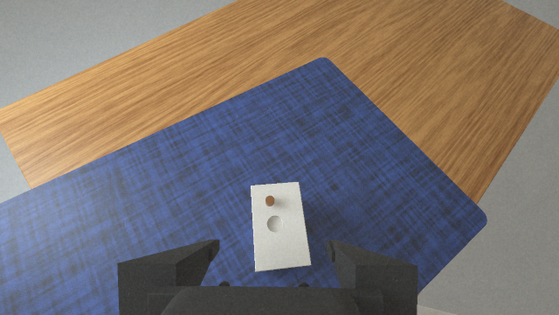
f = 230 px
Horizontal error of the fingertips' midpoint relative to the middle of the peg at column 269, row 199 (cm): 4.0
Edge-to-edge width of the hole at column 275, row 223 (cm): 1.4
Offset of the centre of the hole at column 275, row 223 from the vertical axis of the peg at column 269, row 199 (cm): 2.0
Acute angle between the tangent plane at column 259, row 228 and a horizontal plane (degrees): 0
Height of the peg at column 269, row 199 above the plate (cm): 0.7
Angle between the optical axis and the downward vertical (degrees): 26
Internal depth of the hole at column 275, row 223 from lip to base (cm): 0.4
